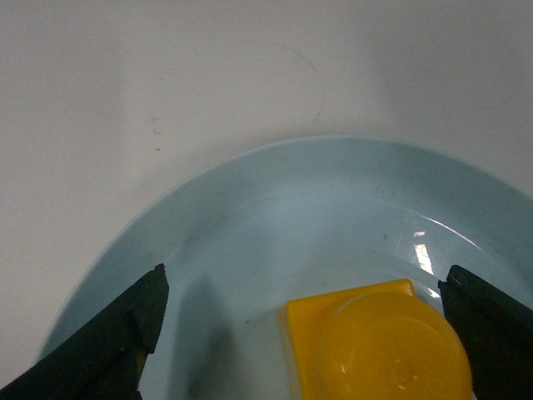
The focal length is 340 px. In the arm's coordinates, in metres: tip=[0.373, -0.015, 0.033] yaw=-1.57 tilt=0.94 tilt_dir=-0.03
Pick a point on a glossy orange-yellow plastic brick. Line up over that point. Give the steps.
Glossy orange-yellow plastic brick: pixel (375, 345)
Spot straight below the gripper: (298, 291)
Gap right in the image ~ 0.011 m
Gap up in the image ~ -0.018 m
Image right, in the arm's axes = (cos(yaw), sin(yaw)) = (cos(-1.57), sin(-1.57)) = (0.001, -1.000)
Image up, in the arm's axes = (-sin(yaw), cos(yaw)) = (1.000, 0.001)
Move = gap right * image right + gap up * image up = 0.011 * (0.001, -1.000) + (-0.018) * (1.000, 0.001) = (-0.018, -0.011) m
Goal = tip + move = (0.373, -0.015) + (-0.018, -0.011) = (0.355, -0.026) m
Distance to move = sqrt((-0.018)**2 + (-0.011)**2) = 0.021 m
Lined up already (within 0.02 m)? 0.021 >= 0.02, so no
